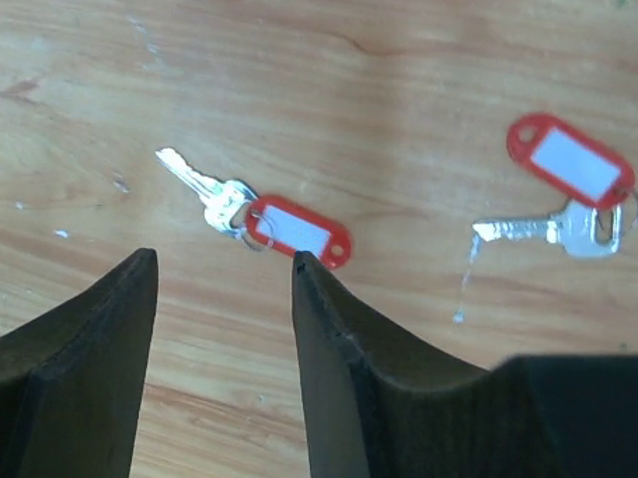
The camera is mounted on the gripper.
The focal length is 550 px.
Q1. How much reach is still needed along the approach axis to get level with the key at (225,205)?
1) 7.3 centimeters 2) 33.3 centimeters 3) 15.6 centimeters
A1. 1)

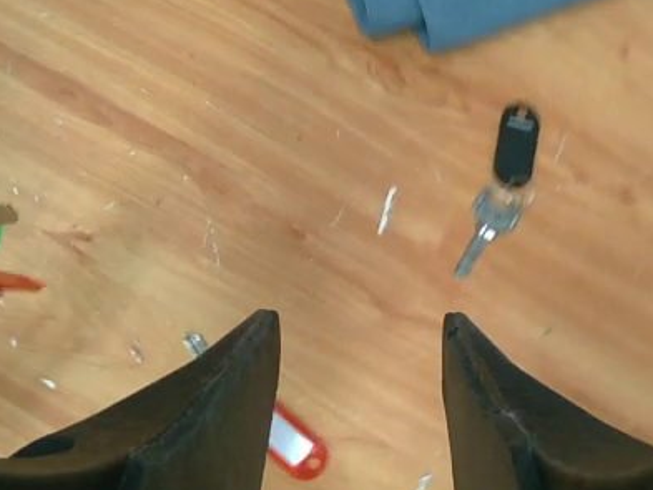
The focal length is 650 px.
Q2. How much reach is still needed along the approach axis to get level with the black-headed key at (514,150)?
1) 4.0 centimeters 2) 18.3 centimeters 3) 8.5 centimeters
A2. 2)

